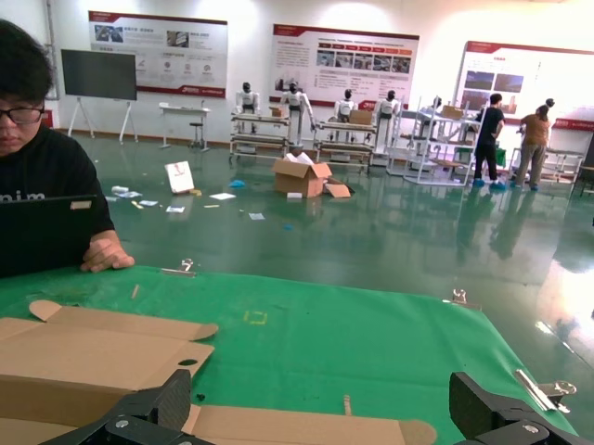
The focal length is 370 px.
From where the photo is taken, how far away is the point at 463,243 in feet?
10.964

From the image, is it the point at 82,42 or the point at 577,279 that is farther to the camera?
the point at 82,42

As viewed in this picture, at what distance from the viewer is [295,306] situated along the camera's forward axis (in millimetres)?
686

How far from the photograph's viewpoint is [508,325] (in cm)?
210.1

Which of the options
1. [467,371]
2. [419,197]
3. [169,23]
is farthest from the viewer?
[169,23]

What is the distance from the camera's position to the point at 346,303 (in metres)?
0.715

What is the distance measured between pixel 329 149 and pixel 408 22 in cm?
217.4

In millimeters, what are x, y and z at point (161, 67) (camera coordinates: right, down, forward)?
(-2330, -2668, 6097)

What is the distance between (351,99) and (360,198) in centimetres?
199.4

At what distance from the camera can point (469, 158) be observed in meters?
5.173

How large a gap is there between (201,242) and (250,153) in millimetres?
3593

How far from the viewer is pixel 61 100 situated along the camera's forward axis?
6.244 meters

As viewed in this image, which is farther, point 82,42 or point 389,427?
point 82,42

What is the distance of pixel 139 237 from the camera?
9.888 feet

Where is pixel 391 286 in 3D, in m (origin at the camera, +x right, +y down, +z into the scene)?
(0.634, 0.427, 2.502)

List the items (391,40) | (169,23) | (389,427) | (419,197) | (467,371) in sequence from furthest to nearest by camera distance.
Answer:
(169,23) → (391,40) → (419,197) → (467,371) → (389,427)

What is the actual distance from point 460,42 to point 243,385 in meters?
6.086

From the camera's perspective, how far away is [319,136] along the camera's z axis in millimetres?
6109

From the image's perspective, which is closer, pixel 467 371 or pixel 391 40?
pixel 467 371

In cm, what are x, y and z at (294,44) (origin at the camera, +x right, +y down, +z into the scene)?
(-6.8, -284.2, 567.6)

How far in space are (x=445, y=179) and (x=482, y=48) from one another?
1918 mm

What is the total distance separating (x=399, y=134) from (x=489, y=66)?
1555mm

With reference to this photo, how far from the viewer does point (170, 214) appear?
3.589 m
